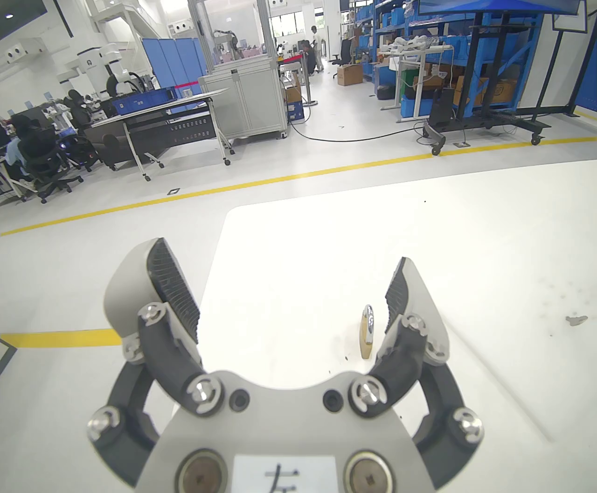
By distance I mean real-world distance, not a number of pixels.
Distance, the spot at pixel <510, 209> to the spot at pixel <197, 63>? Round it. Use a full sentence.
Measured in 3D, the distance from the spot at pixel <510, 209> to the spot at pixel <197, 63> is 527 centimeters.
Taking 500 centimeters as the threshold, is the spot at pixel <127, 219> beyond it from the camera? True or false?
false
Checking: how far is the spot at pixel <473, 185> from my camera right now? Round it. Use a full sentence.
Measured from the camera, the spot at pixel <473, 185> is 44 centimeters away.
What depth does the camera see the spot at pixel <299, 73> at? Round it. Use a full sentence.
The spot at pixel <299, 73> lies at roughly 411 centimeters from the camera.
